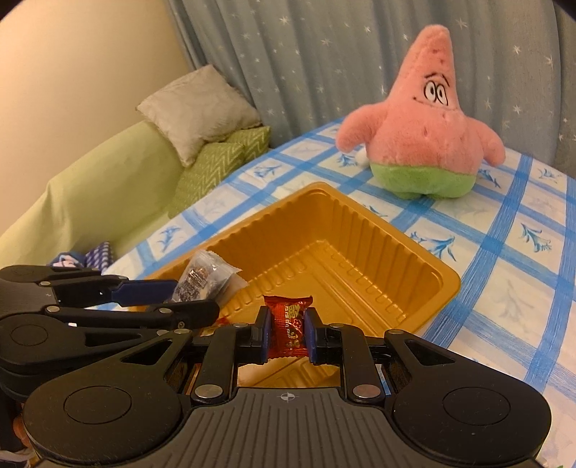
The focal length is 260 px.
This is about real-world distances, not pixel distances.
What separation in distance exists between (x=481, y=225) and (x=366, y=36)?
0.564 meters

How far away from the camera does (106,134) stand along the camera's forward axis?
1066 mm

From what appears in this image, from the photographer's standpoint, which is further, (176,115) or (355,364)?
(176,115)

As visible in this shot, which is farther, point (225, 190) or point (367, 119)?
point (225, 190)

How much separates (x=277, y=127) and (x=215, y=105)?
29.7cm

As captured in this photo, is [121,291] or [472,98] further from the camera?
[472,98]

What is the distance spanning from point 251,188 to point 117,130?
1.135m

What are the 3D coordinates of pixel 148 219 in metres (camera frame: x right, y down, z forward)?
(-0.656, -0.140, 1.144)

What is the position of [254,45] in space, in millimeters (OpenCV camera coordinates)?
(-131, -811, 844)

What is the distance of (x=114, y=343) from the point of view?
0.085 metres

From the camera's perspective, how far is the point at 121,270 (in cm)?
41.3

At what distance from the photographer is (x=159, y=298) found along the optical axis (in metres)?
0.182

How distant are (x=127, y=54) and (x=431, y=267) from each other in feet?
5.288

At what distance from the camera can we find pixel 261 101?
1.048 metres

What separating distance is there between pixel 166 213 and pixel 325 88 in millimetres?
892

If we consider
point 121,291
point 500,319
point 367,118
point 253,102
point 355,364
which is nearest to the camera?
point 355,364

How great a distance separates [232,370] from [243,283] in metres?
0.125

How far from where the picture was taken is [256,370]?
0.237 metres

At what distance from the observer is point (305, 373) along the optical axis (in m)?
0.224

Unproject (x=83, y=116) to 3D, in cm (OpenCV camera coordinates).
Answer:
(-104.1, -67.6, 95.3)

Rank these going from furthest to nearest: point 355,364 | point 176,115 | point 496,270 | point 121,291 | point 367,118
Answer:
point 176,115
point 367,118
point 496,270
point 121,291
point 355,364

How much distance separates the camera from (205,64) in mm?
1114

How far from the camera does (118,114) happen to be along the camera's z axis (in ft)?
3.498
